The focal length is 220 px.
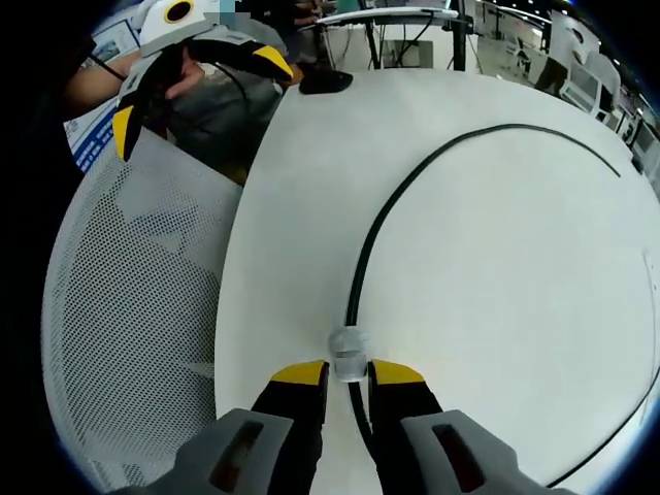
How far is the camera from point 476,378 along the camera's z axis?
4.02 inches

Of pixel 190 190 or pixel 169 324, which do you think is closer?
pixel 169 324

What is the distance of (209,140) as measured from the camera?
1.461 feet

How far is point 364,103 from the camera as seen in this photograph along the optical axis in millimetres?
250

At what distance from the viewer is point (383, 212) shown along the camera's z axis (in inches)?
6.36

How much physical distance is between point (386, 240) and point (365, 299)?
0.150 feet

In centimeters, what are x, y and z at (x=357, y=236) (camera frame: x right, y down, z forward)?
(1.4, -1.4, 16.3)

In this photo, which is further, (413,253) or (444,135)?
(444,135)

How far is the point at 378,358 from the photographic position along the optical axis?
0.406 feet

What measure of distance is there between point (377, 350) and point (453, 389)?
0.188 feet

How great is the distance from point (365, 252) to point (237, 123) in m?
0.562

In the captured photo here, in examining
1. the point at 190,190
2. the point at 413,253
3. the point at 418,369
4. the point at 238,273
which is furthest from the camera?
the point at 190,190

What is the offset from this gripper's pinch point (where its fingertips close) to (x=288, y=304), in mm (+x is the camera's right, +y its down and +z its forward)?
(-40, -27, 26)

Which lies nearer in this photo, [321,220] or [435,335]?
[435,335]

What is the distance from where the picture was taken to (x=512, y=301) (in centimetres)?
11.6

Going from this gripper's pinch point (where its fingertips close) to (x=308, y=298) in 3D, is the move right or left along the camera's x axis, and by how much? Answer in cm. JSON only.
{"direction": "left", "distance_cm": 2.5}

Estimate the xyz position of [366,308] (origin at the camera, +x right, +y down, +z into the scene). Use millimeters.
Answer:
(18, 34, 139)

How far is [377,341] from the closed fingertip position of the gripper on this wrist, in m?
0.022

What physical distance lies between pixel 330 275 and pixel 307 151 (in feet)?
0.492

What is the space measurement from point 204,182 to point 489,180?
0.299 meters

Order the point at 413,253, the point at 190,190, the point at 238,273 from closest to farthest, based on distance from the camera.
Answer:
the point at 413,253 < the point at 238,273 < the point at 190,190

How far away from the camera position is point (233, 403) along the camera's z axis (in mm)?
125

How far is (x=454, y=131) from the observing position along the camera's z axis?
19.6 centimetres

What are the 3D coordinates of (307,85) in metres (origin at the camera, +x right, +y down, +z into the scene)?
(-0.054, -0.297, 0.291)

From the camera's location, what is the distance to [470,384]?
0.102m

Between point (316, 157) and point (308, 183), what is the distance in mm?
38

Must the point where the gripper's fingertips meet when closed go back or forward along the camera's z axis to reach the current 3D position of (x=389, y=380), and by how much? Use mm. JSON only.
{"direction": "back", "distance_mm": 43}
